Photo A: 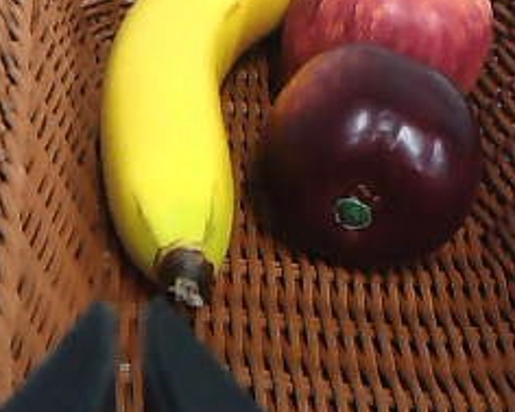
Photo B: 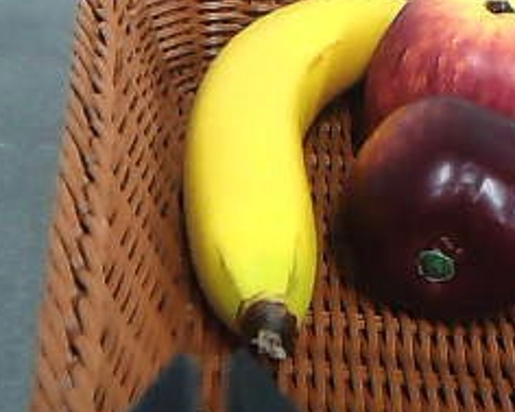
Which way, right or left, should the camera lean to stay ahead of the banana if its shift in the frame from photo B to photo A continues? Left.
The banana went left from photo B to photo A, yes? Yes.
